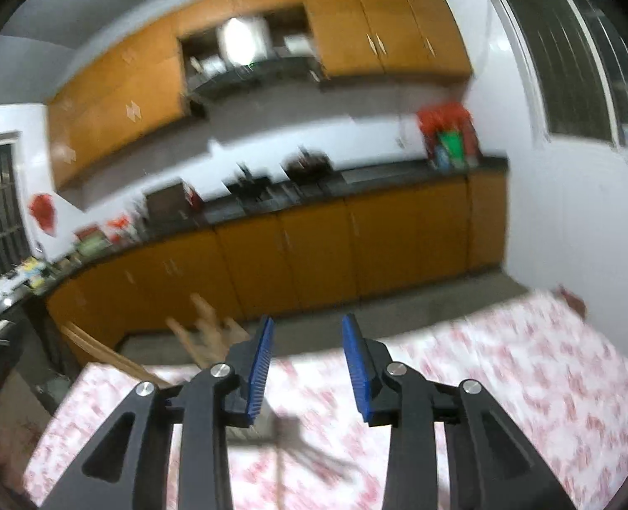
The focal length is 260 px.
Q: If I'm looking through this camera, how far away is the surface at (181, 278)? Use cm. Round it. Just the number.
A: 151
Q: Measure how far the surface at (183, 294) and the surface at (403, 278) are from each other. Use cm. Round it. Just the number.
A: 145
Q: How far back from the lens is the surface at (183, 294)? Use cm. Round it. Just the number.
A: 156
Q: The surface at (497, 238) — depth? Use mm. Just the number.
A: 1484
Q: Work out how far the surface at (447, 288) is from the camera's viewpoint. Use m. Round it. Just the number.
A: 1.62
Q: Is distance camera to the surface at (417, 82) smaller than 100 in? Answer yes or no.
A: Yes.
